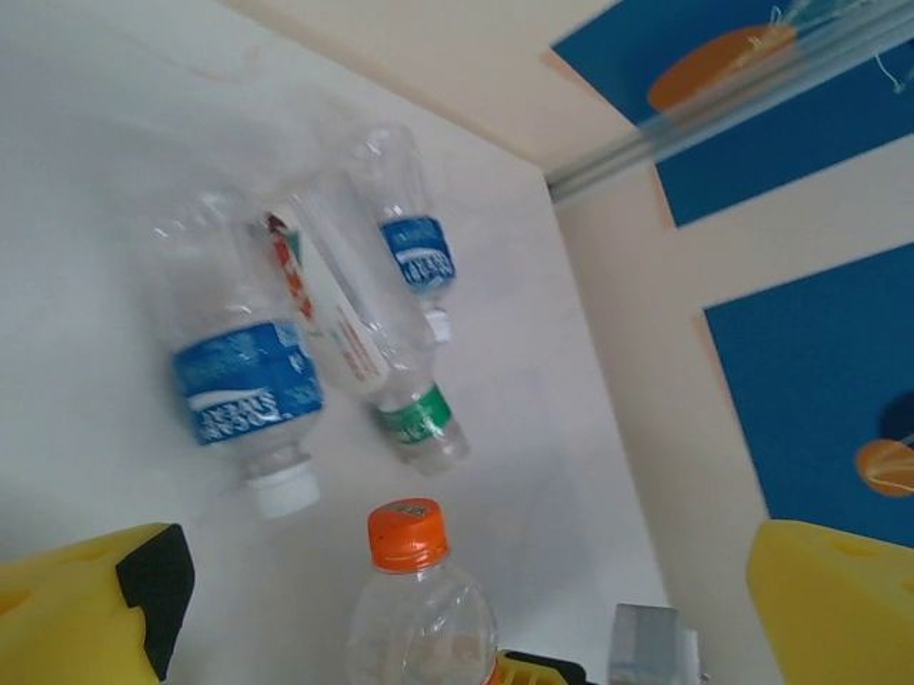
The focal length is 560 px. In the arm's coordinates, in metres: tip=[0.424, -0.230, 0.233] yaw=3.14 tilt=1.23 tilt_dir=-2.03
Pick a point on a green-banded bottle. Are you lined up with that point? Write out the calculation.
Green-banded bottle: pixel (364, 336)
Spot straight below the gripper: (23, 629)
Offset right in the image ≈ 0.101 m
Offset up in the image ≈ 0.154 m
Image right, in the arm's axes = (cos(yaw), sin(yaw)) = (cos(3.14), sin(3.14)) = (-1.000, 0.002)
Image up, in the arm's axes = (-sin(yaw), cos(yaw)) = (-0.002, -1.000)
Move = offset right * image right + offset up * image up = 0.101 * (-1.000, 0.002) + 0.154 * (-0.002, -1.000) = (-0.101, -0.154) m
Goal = tip + move = (0.424, -0.230) + (-0.101, -0.154) = (0.323, -0.384) m
Length of the move = sqrt((-0.101)^2 + (-0.154)^2) = 0.184 m
Lined up (within 0.02 m)? 0.184 >= 0.02, so no
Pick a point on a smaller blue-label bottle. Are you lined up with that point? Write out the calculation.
Smaller blue-label bottle: pixel (407, 236)
Spot straight below the gripper: (23, 629)
Offset right in the image ≈ 0.124 m
Offset up in the image ≈ 0.243 m
Image right, in the arm's axes = (cos(yaw), sin(yaw)) = (cos(3.14), sin(3.14)) = (-1.000, 0.002)
Image up, in the arm's axes = (-sin(yaw), cos(yaw)) = (-0.002, -1.000)
Move = offset right * image right + offset up * image up = 0.124 * (-1.000, 0.002) + 0.243 * (-0.002, -1.000) = (-0.124, -0.243) m
Goal = tip + move = (0.424, -0.230) + (-0.124, -0.243) = (0.300, -0.473) m
Length of the move = sqrt((-0.124)^2 + (-0.243)^2) = 0.273 m
Lined up (within 0.02 m)? 0.273 >= 0.02, so no
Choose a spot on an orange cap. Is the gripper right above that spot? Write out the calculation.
Orange cap: pixel (406, 533)
Spot straight below the gripper: (23, 629)
Offset right in the image ≈ 0.080 m
Offset up in the image ≈ 0.031 m
Image right, in the arm's axes = (cos(yaw), sin(yaw)) = (cos(3.14), sin(3.14)) = (-1.000, 0.002)
Image up, in the arm's axes = (-sin(yaw), cos(yaw)) = (-0.002, -1.000)
Move = offset right * image right + offset up * image up = 0.080 * (-1.000, 0.002) + 0.031 * (-0.002, -1.000) = (-0.080, -0.031) m
Goal = tip + move = (0.424, -0.230) + (-0.080, -0.031) = (0.344, -0.261) m
Length of the move = sqrt((-0.080)^2 + (-0.031)^2) = 0.086 m
Lined up (within 0.02 m)? 0.086 >= 0.02, so no
